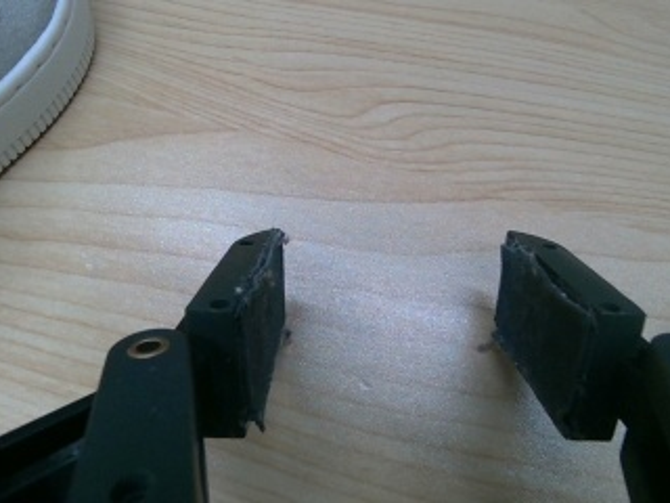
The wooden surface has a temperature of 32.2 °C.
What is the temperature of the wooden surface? The wooden surface is at 32.2 °C.
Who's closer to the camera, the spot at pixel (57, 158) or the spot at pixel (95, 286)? the spot at pixel (95, 286)
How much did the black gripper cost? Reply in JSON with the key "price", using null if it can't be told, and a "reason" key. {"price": null, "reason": "The photo does not show what the gripper cost."}
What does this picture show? Two black gripper fingers are held apart over a light wooden surface, with part of a white-rimmed grey object in the top left corner.
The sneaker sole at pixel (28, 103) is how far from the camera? around 132 mm
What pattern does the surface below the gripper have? Wavy wood grain
